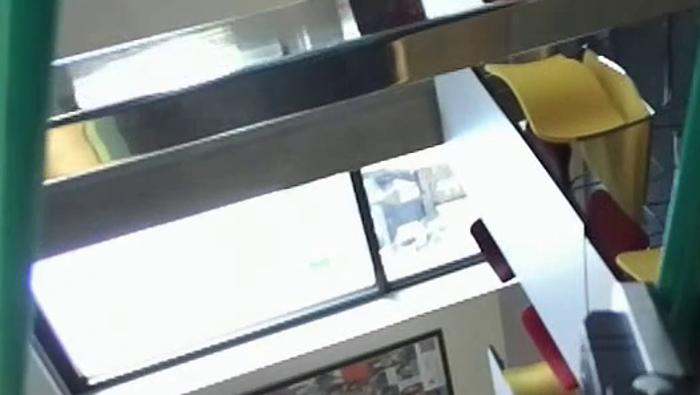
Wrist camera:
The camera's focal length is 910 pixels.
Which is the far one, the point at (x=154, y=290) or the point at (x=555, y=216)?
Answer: The point at (x=154, y=290).
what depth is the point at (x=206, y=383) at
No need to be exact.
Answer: ~4.8 m.
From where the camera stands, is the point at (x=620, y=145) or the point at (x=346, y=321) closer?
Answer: The point at (x=620, y=145).
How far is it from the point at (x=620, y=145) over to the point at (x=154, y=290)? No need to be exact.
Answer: ~2.8 m.
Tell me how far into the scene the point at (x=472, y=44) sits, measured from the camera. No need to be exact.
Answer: ~0.3 m.
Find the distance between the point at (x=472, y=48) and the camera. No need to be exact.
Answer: ~0.3 m.
